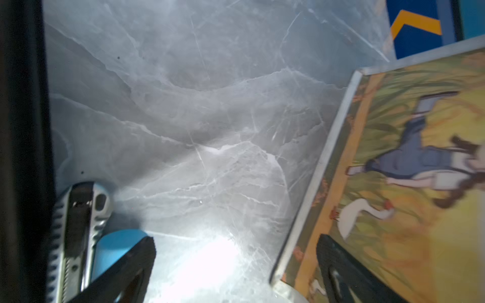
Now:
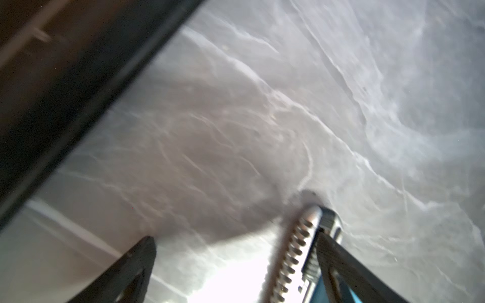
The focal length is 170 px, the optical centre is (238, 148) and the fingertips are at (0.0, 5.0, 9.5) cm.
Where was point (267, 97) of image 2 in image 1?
out of view
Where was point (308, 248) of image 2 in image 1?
[64, 228]
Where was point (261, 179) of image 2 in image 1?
out of view
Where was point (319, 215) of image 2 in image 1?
[69, 192]
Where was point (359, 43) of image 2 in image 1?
[98, 11]
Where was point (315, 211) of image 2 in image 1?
[68, 190]
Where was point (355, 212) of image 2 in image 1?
[142, 175]
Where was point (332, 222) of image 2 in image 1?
[92, 193]
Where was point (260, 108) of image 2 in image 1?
out of view
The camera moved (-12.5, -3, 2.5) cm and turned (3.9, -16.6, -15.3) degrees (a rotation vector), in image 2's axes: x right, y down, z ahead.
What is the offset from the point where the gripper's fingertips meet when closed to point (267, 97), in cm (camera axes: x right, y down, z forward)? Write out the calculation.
In image 1: out of view, so can't triangulate
Estimated depth ≈ 11.0 cm
Right of the camera ≈ 1.9 cm
Down from the camera ≈ -3.1 cm
From the fingertips = (right, down, depth) − fingertips = (1.9, -3.1, 11.0) − (0.0, 5.0, 9.5) = (1.9, -8.1, 1.5) cm
Between the fingers? no
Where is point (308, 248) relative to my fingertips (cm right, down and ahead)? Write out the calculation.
In image 1: (64, 228)
Lens distortion: small
With the camera's turn undone = (64, 228) rotated by (-3.9, 16.6, 15.3) degrees = (129, 189)
Disparity in x = 129 − 308 = -179 px
Pixels from centre = 129 − 238 = -109 px
Depth = (focal length × move right − pixels from centre × move ahead) / disparity = (170 × (-12.5) − (-109) × 2.5) / (-179) = (-2125 − (-272.5)) / (-179) = -1852.5 / (-179) = 10.3 cm
Right of the camera ≈ 4.3 cm
Down from the camera ≈ 5.7 cm
From the fingertips = (right, down, depth) − fingertips = (4.3, 5.7, 10.3) − (0.0, 5.0, 9.5) = (4.3, 0.7, 0.8) cm
Between the fingers? maybe
